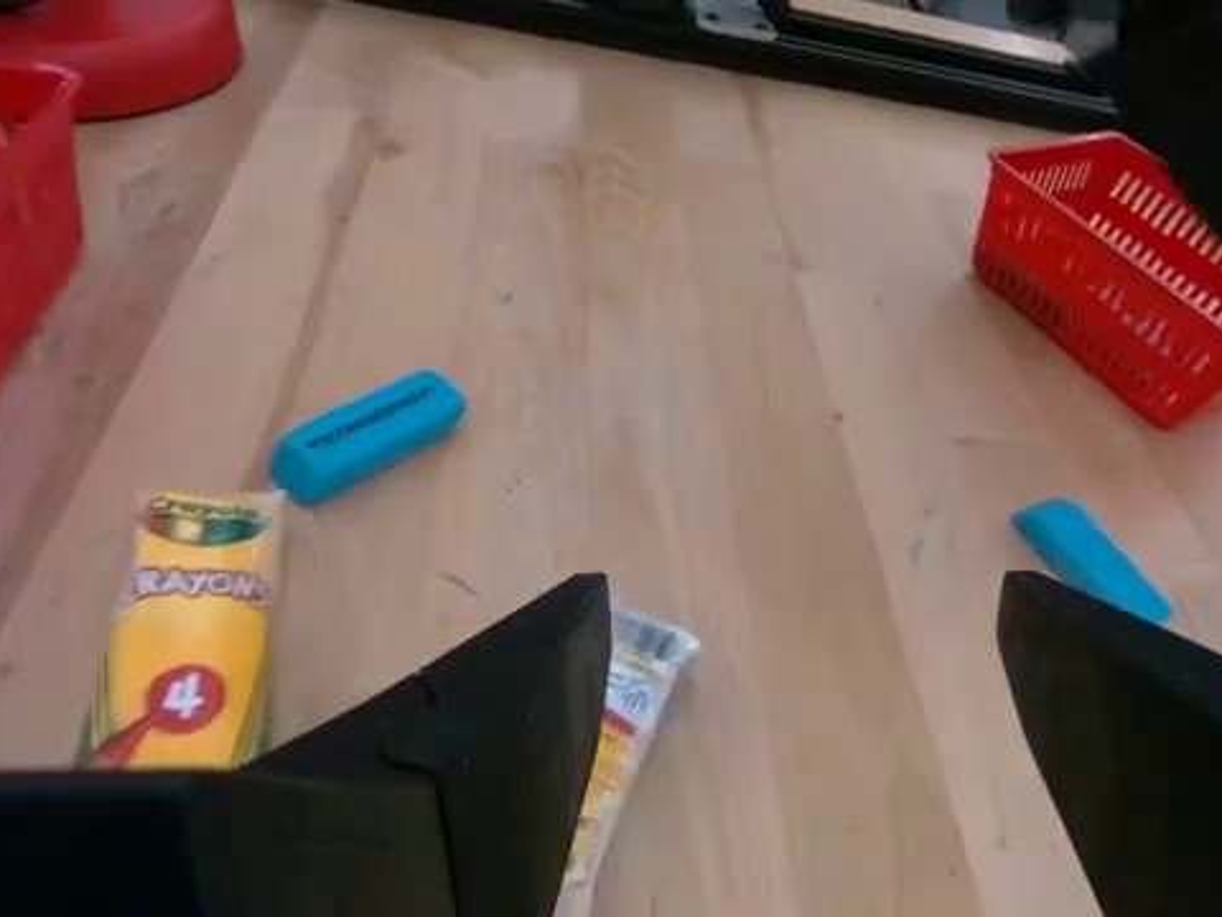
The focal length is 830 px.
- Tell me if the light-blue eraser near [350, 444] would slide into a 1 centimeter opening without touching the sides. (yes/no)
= No
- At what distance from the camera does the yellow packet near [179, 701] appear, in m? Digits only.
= 0.173
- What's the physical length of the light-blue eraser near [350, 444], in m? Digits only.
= 0.058
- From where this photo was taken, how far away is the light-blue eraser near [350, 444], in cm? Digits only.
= 24.1
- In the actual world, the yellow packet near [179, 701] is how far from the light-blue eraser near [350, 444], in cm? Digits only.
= 8.8
